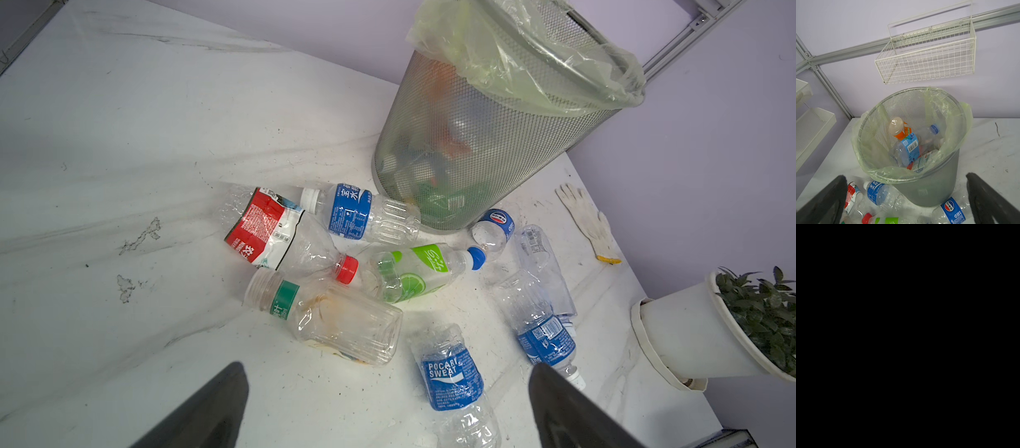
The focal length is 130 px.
1. The orange-labelled bottle at pixel 900,129, left or right of the fingertips, and how much, in centimeters? No need to be exact. Return JSON. Count right as positive.
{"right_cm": -1}
2. How far does the camera sit from the orange-labelled bottle at pixel 900,129, in centimeters? No need to be exact. Return JSON.
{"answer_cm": 39}
